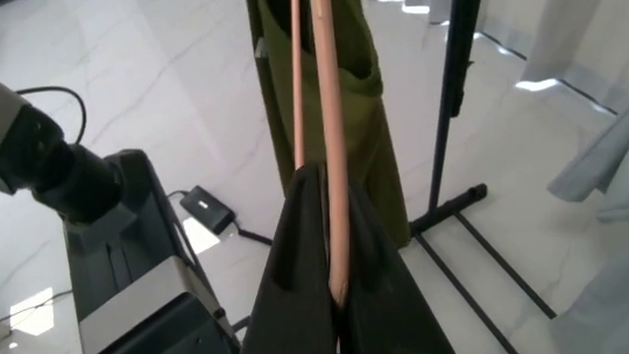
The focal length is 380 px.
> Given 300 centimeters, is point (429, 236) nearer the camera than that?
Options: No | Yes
Yes
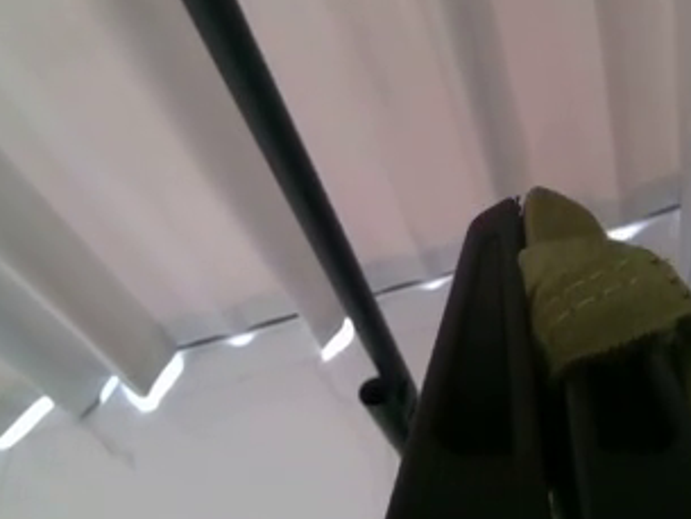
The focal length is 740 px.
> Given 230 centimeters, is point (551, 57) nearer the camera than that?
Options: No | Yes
Yes
